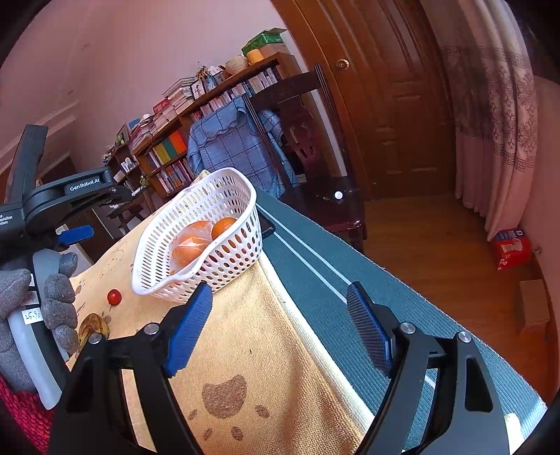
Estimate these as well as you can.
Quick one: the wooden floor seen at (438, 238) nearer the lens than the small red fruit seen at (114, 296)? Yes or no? No
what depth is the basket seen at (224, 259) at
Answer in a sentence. The camera is separated from the basket seen at (224, 259) by 18.6 cm.
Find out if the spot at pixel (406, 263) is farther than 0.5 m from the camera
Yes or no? Yes
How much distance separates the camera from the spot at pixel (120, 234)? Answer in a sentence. In camera coordinates, the spot at pixel (120, 234) has a depth of 384.0 cm.
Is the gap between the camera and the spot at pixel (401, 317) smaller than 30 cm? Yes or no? Yes
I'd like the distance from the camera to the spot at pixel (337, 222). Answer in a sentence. The distance between the lens and the spot at pixel (337, 222) is 70.0 cm.
